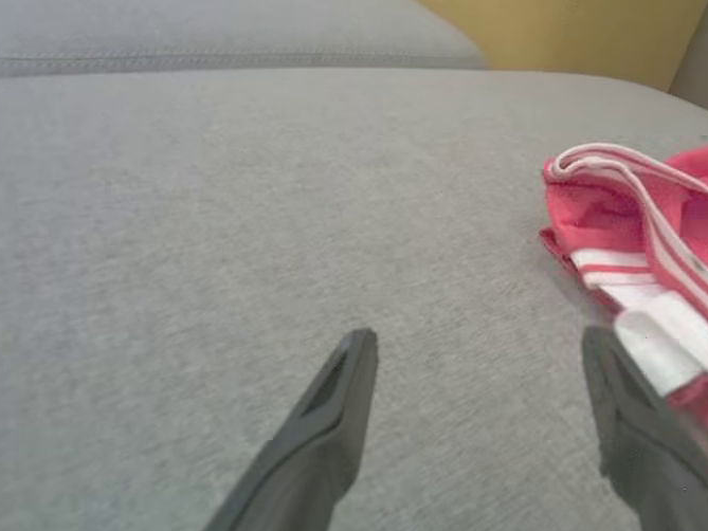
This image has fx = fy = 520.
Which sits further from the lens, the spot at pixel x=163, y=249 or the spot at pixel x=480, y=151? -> the spot at pixel x=480, y=151
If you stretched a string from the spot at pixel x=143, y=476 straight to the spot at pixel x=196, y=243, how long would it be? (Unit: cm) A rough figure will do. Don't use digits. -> eight centimetres
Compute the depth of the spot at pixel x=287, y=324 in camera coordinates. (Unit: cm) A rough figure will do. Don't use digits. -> sixteen centimetres
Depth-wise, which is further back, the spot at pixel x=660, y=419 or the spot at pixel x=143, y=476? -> the spot at pixel x=143, y=476
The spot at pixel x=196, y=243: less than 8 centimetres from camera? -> no
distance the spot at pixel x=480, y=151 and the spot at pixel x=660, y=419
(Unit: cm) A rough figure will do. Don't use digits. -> twenty-one centimetres
